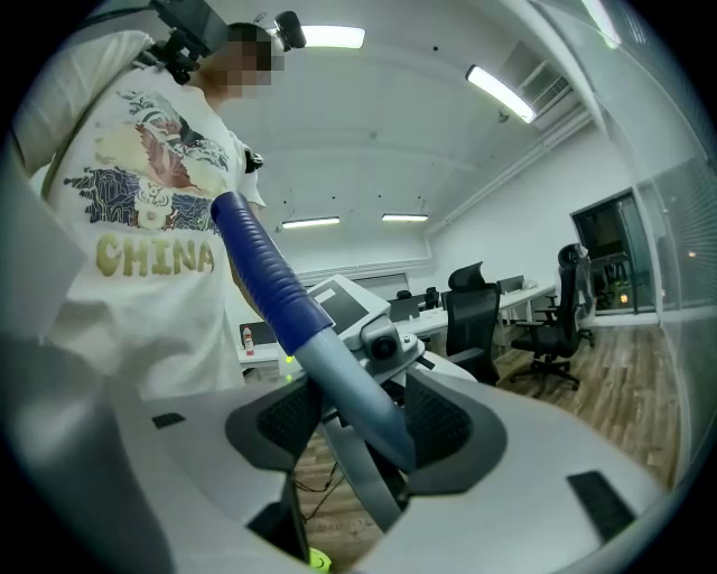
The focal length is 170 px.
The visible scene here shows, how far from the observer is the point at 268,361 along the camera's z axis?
1.131 m

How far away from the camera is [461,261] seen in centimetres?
455.1

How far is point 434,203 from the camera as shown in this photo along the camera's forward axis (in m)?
4.541

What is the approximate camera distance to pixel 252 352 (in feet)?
4.250

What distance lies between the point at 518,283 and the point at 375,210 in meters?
4.022

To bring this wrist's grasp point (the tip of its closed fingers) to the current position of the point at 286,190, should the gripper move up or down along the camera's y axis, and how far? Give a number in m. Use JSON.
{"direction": "up", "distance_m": 2.248}

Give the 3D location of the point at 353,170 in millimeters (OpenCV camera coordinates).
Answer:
(-195, -2459, 3097)

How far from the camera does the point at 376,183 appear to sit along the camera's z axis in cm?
358.0

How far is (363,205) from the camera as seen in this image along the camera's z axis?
14.457 ft

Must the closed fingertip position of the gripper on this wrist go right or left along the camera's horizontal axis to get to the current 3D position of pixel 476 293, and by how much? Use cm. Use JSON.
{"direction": "right", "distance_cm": 80.3}

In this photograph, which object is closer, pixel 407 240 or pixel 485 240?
pixel 485 240

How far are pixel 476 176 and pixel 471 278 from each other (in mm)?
4123

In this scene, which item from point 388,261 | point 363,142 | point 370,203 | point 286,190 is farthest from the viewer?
point 388,261

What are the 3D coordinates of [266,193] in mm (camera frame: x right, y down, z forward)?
(-2149, -2131, 3167)

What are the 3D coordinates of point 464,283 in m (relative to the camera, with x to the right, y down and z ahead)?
(0.767, -0.047, 1.168)

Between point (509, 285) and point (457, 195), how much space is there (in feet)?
10.132

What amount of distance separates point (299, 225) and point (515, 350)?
476.5 cm

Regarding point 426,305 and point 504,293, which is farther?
point 426,305

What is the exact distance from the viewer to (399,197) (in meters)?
4.216

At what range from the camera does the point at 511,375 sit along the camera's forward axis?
57.62 inches

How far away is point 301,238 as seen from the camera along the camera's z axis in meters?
4.999

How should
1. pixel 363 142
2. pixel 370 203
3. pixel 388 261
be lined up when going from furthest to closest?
pixel 388 261, pixel 370 203, pixel 363 142

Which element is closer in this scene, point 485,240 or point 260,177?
point 260,177

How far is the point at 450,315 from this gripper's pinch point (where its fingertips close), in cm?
144.3

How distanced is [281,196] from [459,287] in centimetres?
404.5

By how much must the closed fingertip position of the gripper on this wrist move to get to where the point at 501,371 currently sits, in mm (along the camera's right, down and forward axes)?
(1728, 972, 1524)

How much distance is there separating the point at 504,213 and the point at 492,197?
507 millimetres
